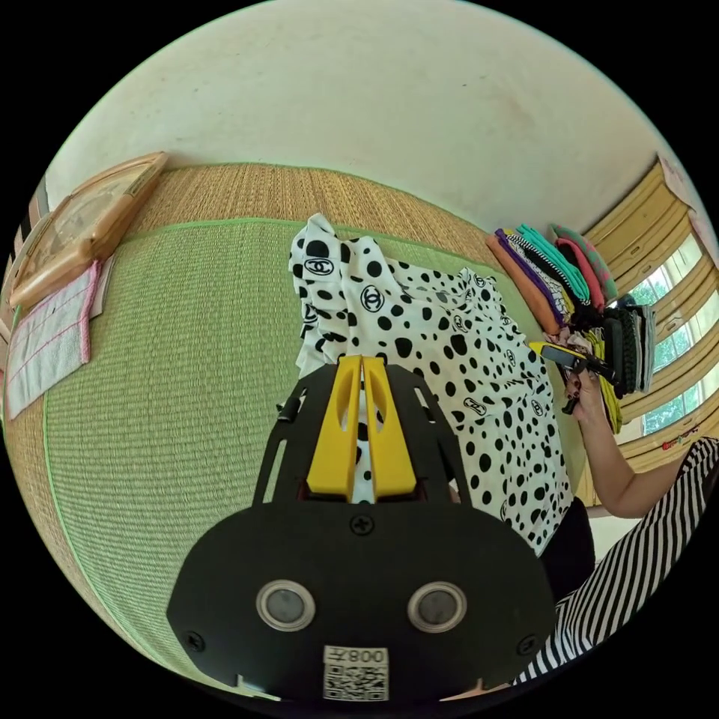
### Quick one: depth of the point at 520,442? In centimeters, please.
37.7 cm

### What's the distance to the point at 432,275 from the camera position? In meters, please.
0.444 m

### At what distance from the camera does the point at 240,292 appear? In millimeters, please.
265 mm

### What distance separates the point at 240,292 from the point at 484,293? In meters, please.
0.581 m

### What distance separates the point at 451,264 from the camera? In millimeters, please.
528 mm

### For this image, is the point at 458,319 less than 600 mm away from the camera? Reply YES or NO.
YES

